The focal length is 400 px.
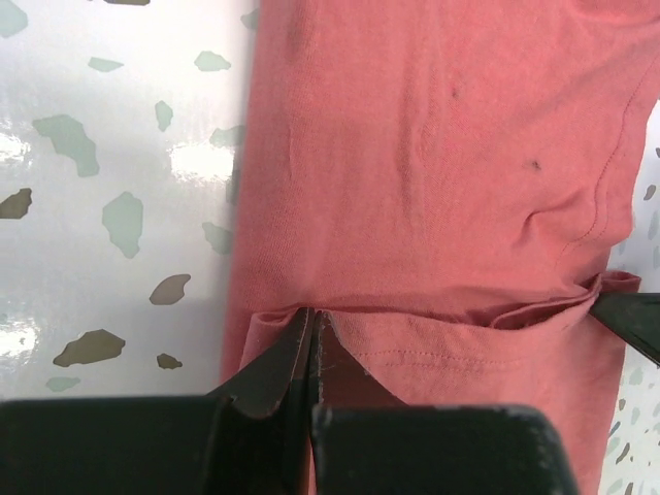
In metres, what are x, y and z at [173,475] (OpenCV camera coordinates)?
(-0.012, 0.017, 0.029)

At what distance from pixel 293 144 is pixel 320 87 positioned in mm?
22

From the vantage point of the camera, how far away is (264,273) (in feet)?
0.450

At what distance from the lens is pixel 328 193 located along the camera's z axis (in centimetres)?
14.2

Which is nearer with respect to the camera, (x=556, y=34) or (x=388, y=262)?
(x=388, y=262)

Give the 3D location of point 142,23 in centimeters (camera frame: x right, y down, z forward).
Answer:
(-5.6, -6.6, 11.6)

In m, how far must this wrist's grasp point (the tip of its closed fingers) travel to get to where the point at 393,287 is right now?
0.037

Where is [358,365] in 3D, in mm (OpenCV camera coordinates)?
(5, 26, 91)

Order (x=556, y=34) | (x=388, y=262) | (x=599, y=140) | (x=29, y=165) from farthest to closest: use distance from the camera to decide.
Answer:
(x=599, y=140)
(x=556, y=34)
(x=388, y=262)
(x=29, y=165)

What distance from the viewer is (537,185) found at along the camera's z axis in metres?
0.194

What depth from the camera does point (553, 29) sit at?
0.183 meters

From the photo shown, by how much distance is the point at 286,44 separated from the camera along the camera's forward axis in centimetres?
12.8

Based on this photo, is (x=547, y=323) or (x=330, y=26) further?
(x=547, y=323)

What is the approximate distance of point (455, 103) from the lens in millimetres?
165

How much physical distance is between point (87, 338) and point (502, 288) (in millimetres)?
174

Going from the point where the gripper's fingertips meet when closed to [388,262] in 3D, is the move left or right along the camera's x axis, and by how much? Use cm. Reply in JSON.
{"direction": "right", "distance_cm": 2.9}

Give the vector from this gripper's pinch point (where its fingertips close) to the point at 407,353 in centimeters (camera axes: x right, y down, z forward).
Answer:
(3.8, 1.9, 2.2)

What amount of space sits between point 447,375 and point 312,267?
0.276 feet

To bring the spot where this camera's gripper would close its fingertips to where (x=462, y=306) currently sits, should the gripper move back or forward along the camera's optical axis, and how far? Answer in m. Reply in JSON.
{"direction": "forward", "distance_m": 0.038}

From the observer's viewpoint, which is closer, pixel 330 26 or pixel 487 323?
pixel 330 26

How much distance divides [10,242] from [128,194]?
1.30 inches

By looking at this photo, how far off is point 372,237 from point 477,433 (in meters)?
0.127

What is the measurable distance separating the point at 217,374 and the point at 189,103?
0.307ft

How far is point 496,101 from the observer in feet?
0.575

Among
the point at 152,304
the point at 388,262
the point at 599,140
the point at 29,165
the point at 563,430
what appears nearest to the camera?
the point at 29,165

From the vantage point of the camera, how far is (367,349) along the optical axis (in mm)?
160

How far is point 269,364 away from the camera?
0.299 feet
